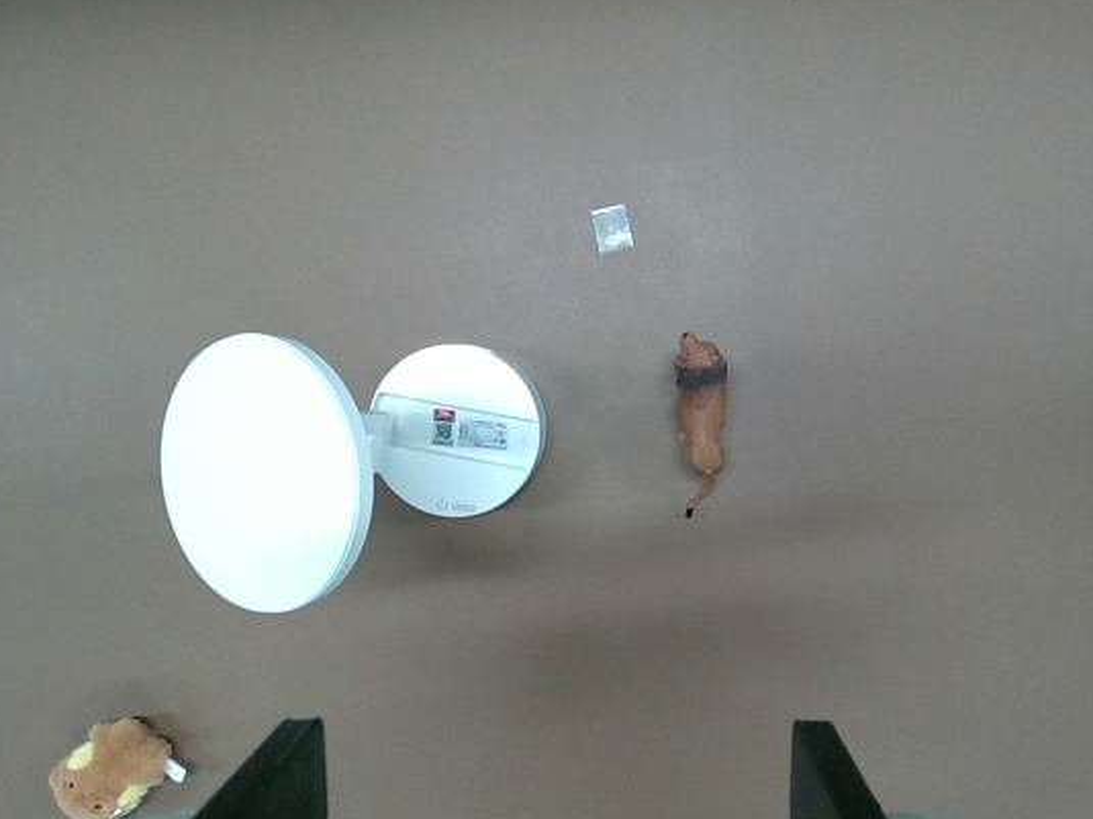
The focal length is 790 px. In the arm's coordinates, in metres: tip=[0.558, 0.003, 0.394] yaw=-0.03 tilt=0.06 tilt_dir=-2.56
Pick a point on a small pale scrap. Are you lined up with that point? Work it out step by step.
Small pale scrap: at (611, 227)
Going straight down, the gripper lands at: (624, 456)
Error right in the picture ≈ -0.006 m
Error up in the picture ≈ 0.162 m
Picture right, in the arm's axes = (cos(yaw), sin(yaw)) = (cos(-0.03), sin(-0.03)) = (1.000, -0.030)
Picture up, in the arm's axes = (-sin(yaw), cos(yaw)) = (0.030, 1.000)
Move = error right · picture right + error up · picture up = -0.006 · (1.000, -0.030) + 0.162 · (0.030, 1.000) = (-0.001, 0.162) m
Goal = tip + move = (0.558, 0.003) + (-0.001, 0.162) = (0.557, 0.165) m
Length of the move = √((-0.001)² + 0.162²) = 0.162 m
Lined up (within 0.02 m)? 0.162 ≥ 0.02, so no
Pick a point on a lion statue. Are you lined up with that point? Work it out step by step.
Lion statue: at (703, 409)
Going straight down, the gripper lands at: (624, 456)
Error right in the picture ≈ 0.054 m
Error up in the picture ≈ 0.038 m
Picture right, in the arm's axes = (cos(yaw), sin(yaw)) = (cos(-0.03), sin(-0.03)) = (1.000, -0.030)
Picture up, in the arm's axes = (-sin(yaw), cos(yaw)) = (0.030, 1.000)
Move = error right · picture right + error up · picture up = 0.054 · (1.000, -0.030) + 0.038 · (0.030, 1.000) = (0.055, 0.036) m
Goal = tip + move = (0.558, 0.003) + (0.055, 0.036) = (0.613, 0.039) m
Length of the move = √(0.055² + 0.036²) = 0.066 m
Lined up (within 0.02 m)? 0.066 ≥ 0.02, so no
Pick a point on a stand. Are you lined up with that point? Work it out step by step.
Stand: at (456, 429)
Going straight down, the gripper lands at: (624, 456)
Error right in the picture ≈ -0.114 m
Error up in the picture ≈ 0.024 m
Picture right, in the arm's axes = (cos(yaw), sin(yaw)) = (cos(-0.03), sin(-0.03)) = (1.000, -0.030)
Picture up, in the arm's axes = (-sin(yaw), cos(yaw)) = (0.030, 1.000)
Move = error right · picture right + error up · picture up = -0.114 · (1.000, -0.030) + 0.024 · (0.030, 1.000) = (-0.113, 0.027) m
Goal = tip + move = (0.558, 0.003) + (-0.113, 0.027) = (0.445, 0.030) m
Length of the move = √((-0.113)² + 0.027²) = 0.116 m
Lined up (within 0.02 m)? 0.116 ≥ 0.02, so no
